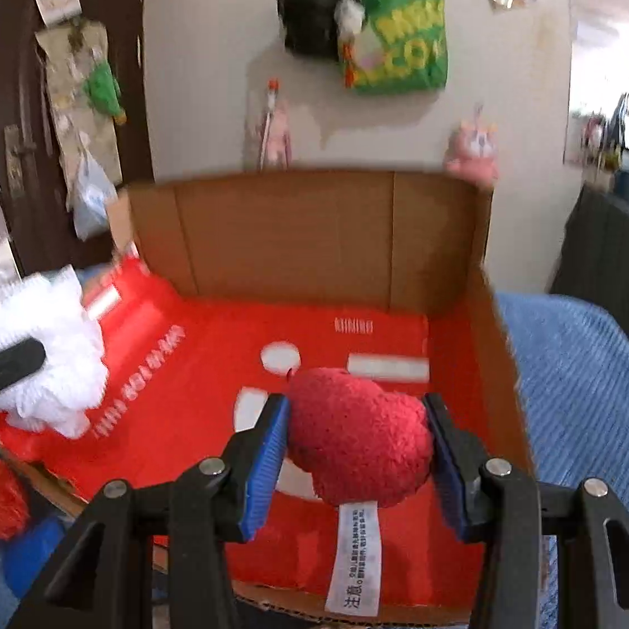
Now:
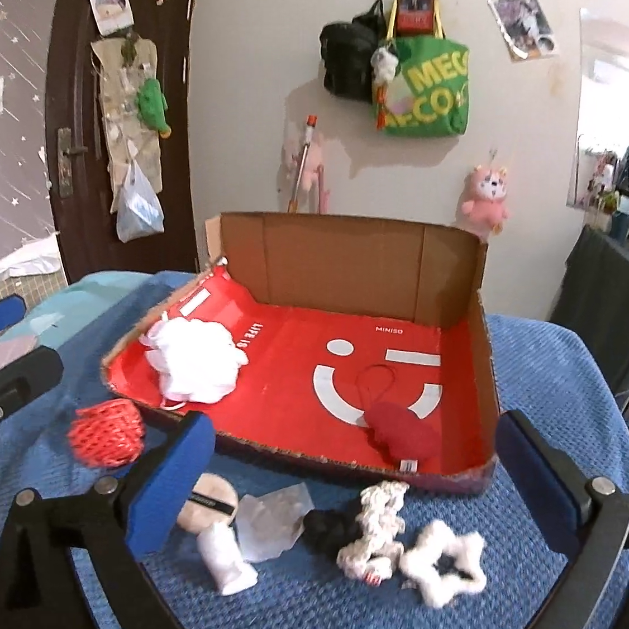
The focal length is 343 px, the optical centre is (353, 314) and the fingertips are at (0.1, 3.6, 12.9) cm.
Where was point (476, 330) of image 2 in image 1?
[481, 317]
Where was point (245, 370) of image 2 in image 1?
[146, 394]
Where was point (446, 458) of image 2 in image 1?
[438, 549]
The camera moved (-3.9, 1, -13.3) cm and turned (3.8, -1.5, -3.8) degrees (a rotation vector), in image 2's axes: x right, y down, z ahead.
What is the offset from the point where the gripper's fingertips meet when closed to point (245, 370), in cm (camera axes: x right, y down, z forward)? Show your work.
Match in image 1: (146, 394)
Lens distortion: too large to triangulate
Depth by eye ~ 35.9 cm
Right of the camera ~ -11.8 cm
Down from the camera ~ 6.0 cm
From the fingertips = (right, down, depth) - fingertips = (-11.8, 6.0, 35.9) - (0.1, 3.6, 12.9) = (-11.9, 2.4, 23.0) cm
If I closed now, would that point be between the fingertips? no
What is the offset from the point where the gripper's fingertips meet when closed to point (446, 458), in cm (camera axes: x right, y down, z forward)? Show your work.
Match in image 1: (438, 549)
Lens distortion: too large to triangulate
Depth by eye ~ 25.9 cm
Right of the camera ~ 7.7 cm
Down from the camera ~ 11.9 cm
From the fingertips = (right, down, depth) - fingertips = (7.7, 11.9, 25.9) - (0.1, 3.6, 12.9) = (7.6, 8.3, 13.0) cm
If I closed now, would that point be between the fingertips? no
